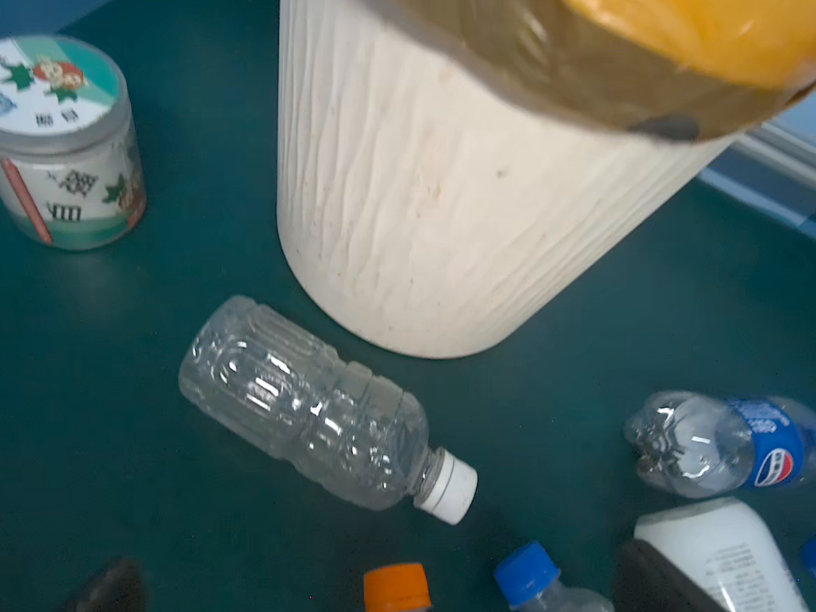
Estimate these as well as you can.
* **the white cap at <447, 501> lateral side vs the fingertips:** right
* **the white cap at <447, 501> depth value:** 24 cm
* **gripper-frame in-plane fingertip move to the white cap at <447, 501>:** 4 cm to the right, 11 cm down
